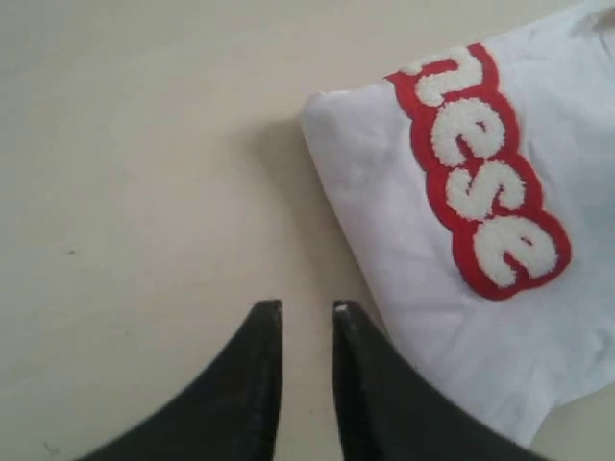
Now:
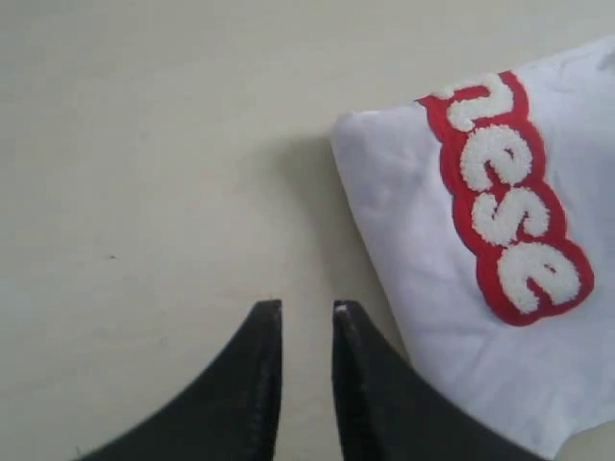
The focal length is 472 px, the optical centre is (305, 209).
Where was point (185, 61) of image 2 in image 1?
[148, 49]
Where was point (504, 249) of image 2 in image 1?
[480, 223]
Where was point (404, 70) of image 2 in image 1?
[374, 48]
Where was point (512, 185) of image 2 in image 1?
[486, 159]
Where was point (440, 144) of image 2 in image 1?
[410, 121]
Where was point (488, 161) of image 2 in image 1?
[460, 136]
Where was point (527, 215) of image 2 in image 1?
[502, 188]
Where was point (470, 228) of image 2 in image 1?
[444, 204]
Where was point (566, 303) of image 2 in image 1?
[544, 275]
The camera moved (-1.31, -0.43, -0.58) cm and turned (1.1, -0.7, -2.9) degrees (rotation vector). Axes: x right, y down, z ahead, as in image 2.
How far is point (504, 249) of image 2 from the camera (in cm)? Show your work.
Match in image 1: (480, 223)
Lens distortion: small
With the camera's turn undone = (480, 223) rotated by (-1.1, 0.7, 2.9) degrees = (486, 241)
Shift in x = 486 - 504 = -18 px
Pixels from centre = 486 - 305 = 181 px
Depth = (focal length * move right - pixels from centre * move ahead) / shift = (472 * (-1.31) - 181 * (-0.58)) / (-18) = (-618.32 - (-104.98)) / (-18) = -513.34 / (-18) = 28.5 cm
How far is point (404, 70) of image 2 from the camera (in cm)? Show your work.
Match in image 1: (374, 48)
Lens distortion: small
With the camera's turn undone = (374, 48) rotated by (-1.1, 0.7, 2.9) degrees = (387, 62)
Shift in x = 387 - 404 = -17 px
Pixels from centre = 387 - 305 = 82 px
Depth = (focal length * move right - pixels from centre * move ahead) / shift = (472 * (-1.31) - 82 * (-0.58)) / (-17) = (-618.32 - (-47.56)) / (-17) = -570.76 / (-17) = 33.6 cm
